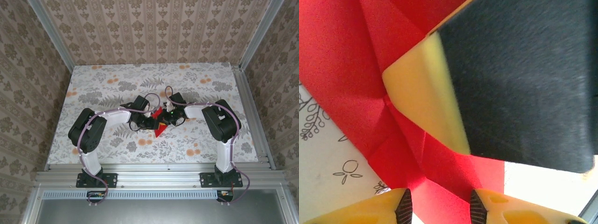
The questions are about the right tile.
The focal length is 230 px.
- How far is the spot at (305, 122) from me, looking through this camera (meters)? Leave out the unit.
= 0.076
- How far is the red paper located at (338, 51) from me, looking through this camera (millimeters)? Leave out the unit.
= 77
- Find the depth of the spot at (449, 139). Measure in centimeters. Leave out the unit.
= 6.7
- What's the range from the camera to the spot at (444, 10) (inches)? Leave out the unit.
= 4.0
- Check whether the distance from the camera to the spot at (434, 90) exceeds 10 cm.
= nope
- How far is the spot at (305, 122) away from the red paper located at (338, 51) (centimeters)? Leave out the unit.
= 2.7
